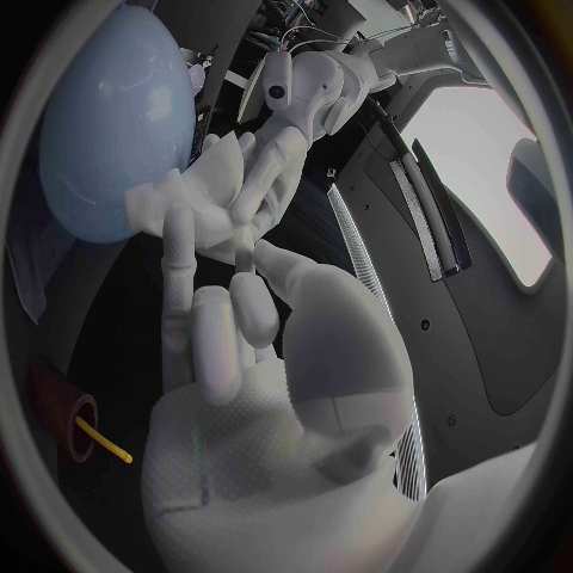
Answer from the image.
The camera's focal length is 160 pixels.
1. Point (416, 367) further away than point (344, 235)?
no
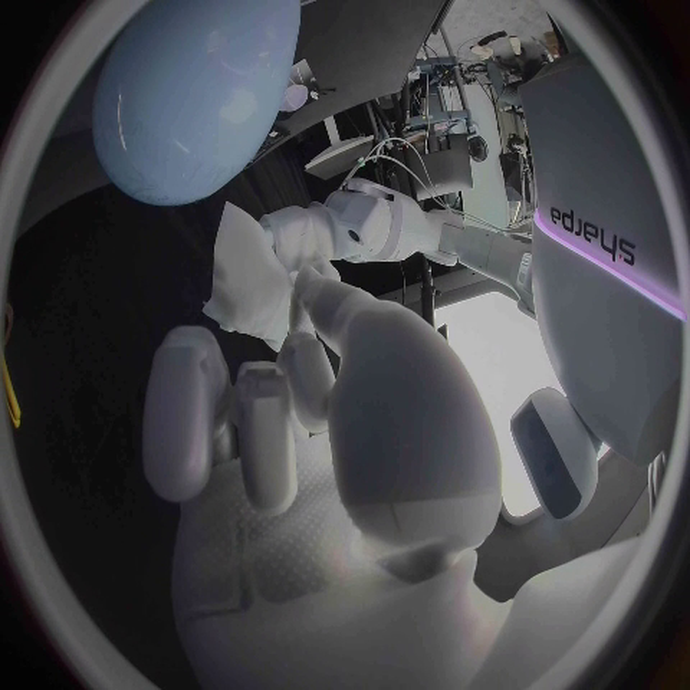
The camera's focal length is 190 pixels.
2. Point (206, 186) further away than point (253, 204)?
no
